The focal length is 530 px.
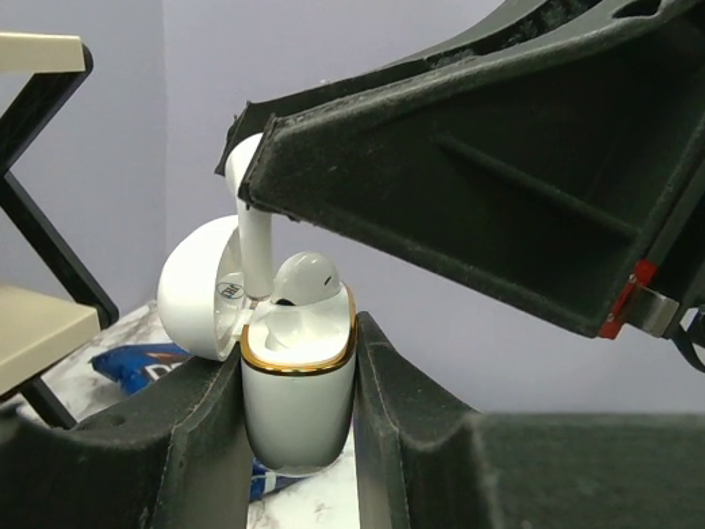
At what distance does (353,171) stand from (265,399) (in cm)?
4.5

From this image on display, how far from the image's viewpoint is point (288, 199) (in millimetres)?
92

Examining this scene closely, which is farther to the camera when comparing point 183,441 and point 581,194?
point 581,194

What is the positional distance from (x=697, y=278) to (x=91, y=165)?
765mm

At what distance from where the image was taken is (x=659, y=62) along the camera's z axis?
110 millimetres

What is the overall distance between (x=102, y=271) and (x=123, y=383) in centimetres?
24.5

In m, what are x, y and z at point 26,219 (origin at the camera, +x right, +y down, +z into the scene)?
(-0.271, -0.037, 0.425)

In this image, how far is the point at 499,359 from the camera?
29.55 inches

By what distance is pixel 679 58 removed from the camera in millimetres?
108

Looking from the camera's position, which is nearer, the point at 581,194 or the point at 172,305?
the point at 172,305

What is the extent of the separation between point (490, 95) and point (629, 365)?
2.268 feet

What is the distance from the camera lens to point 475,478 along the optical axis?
0.03m

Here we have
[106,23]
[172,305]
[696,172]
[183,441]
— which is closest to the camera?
[183,441]

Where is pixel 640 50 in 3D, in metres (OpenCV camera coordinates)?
(0.058, -0.043, 0.108)

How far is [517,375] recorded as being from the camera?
0.75 m

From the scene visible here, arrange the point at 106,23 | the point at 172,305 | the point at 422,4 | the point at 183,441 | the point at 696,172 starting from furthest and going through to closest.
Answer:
the point at 106,23 > the point at 422,4 > the point at 696,172 > the point at 172,305 > the point at 183,441

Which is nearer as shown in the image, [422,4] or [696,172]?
[696,172]

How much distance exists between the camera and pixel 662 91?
0.376 ft

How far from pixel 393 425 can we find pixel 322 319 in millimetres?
40

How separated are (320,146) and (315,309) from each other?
1.44 inches

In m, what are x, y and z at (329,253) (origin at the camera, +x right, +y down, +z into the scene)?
(-0.035, -0.016, 0.795)

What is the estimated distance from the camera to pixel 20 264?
665mm

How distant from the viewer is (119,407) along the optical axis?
0.08 meters
